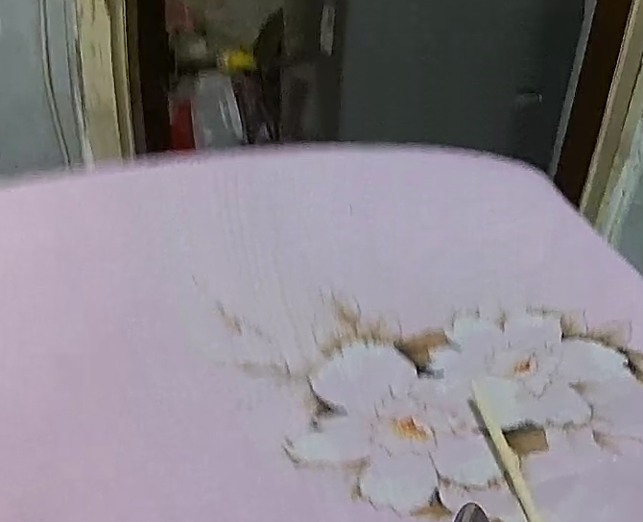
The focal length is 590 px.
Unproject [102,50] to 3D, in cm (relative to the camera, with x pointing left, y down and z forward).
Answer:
(25.3, -24.5, 61.0)

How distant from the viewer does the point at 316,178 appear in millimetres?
404

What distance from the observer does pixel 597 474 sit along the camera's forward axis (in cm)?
21.3

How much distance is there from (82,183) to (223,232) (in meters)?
0.11

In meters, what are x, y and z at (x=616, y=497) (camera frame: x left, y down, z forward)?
(-0.118, 0.093, 0.202)

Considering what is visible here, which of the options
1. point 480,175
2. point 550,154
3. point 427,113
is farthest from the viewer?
point 550,154

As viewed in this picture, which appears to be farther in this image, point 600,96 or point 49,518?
point 600,96

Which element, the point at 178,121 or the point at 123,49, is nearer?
the point at 123,49

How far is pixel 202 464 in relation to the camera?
228mm

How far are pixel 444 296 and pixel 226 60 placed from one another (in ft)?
5.39

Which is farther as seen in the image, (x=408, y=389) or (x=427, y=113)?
(x=427, y=113)

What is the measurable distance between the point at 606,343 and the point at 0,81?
2.141 ft

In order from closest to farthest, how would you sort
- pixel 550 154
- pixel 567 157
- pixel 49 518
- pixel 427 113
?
pixel 49 518, pixel 567 157, pixel 427 113, pixel 550 154

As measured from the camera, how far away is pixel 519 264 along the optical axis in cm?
34.7

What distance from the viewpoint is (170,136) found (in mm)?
1508

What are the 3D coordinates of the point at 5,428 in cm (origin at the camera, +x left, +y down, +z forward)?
(15.1, 6.7, 24.1)

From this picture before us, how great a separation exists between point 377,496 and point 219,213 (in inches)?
8.52

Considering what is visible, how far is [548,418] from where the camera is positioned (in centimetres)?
24.3

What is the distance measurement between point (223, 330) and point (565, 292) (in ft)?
0.64

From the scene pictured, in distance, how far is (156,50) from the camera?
139.0cm

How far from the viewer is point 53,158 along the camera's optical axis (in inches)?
25.57

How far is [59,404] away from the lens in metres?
0.25

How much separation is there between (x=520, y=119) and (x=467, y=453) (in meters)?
1.07
